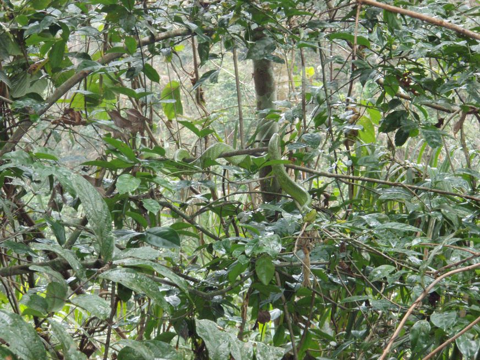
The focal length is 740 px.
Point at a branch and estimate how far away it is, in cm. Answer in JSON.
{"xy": [234, 153], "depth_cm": 238.1}
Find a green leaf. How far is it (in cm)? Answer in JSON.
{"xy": [96, 214], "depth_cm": 157.8}
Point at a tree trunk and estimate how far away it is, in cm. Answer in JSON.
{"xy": [263, 123], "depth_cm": 284.4}
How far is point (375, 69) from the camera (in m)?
2.254
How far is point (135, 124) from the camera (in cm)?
224.8
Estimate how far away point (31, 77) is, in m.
2.381
